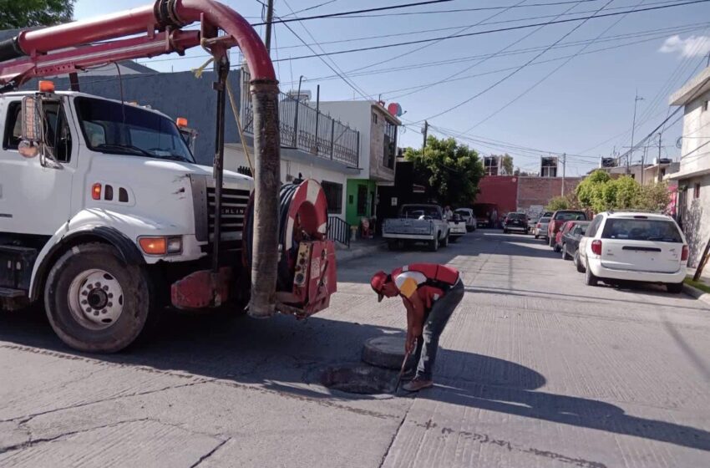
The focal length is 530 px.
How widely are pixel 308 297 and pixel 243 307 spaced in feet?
5.05

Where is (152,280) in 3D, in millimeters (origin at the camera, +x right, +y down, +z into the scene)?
(-2013, 461, 5285)

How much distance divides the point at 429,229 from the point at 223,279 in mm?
15369

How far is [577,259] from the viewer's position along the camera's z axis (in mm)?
15438

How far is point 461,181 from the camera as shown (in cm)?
3444

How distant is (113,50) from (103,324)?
323 centimetres

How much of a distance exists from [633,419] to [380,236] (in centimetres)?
2298

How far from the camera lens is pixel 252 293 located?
5.11 meters

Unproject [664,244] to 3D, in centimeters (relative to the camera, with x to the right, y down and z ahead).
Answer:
(648, 22, 1112)

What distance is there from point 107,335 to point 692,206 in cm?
1869

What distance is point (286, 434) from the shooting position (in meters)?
3.81

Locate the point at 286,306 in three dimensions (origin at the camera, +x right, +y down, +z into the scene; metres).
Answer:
(-0.69, 0.72, 5.29)

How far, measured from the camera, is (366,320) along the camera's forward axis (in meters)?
7.64

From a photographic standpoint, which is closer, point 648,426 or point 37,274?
point 648,426

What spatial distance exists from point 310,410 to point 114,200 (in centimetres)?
301

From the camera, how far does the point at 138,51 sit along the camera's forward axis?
6.19 meters

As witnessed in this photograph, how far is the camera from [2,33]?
1567 cm

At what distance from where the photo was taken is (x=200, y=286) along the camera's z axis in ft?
17.2

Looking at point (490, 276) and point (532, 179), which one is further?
point (532, 179)

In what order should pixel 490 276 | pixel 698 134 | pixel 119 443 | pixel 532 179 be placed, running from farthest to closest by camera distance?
pixel 532 179
pixel 698 134
pixel 490 276
pixel 119 443

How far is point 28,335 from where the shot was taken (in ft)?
20.2

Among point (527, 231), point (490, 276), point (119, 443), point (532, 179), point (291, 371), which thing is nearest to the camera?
point (119, 443)
